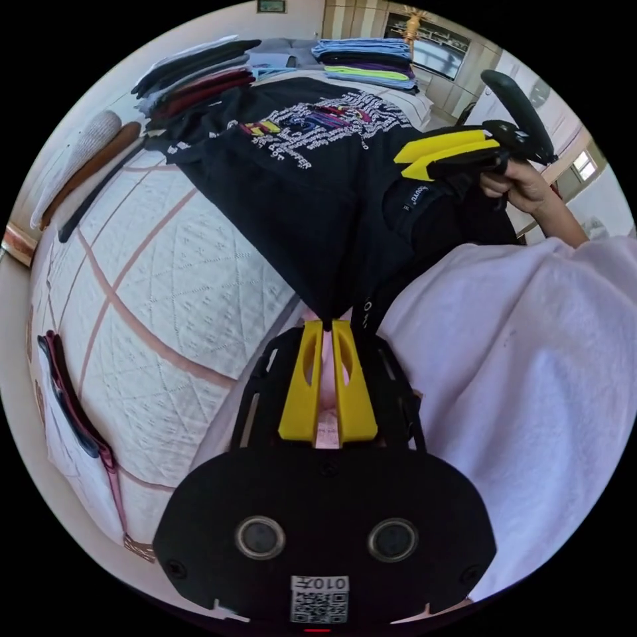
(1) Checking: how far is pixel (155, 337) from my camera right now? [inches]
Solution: Estimated at 7 in.
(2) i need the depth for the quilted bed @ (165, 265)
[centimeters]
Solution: Looks like 18 cm.
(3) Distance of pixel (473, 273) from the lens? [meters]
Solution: Roughly 0.14 m from the viewpoint.
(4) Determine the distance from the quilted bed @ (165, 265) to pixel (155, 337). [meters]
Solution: Somewhere around 0.09 m.
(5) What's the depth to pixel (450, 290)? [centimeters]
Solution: Approximately 15 cm.
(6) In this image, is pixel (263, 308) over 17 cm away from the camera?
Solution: Yes.
